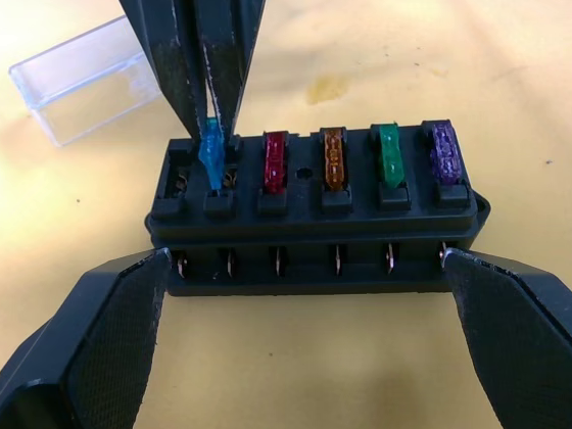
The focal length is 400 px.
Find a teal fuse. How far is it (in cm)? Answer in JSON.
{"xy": [392, 172], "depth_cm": 11.8}
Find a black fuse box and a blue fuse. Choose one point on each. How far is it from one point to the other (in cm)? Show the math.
Black fuse box: at (369, 236), depth ≈ 12.0 cm
Blue fuse: at (210, 151), depth ≈ 12.1 cm
Difference across the image ≈ 5.4 cm
Depth difference = 12.1 - 12.0 = 0.1 cm
Distance = √(difference across the image² + depth difference²) = √(5.4² + 0.1²) = 5.4 cm
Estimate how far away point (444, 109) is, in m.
0.17
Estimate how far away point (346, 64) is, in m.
0.20
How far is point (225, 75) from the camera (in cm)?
10.0
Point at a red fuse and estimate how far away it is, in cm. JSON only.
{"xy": [274, 139], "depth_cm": 13.1}
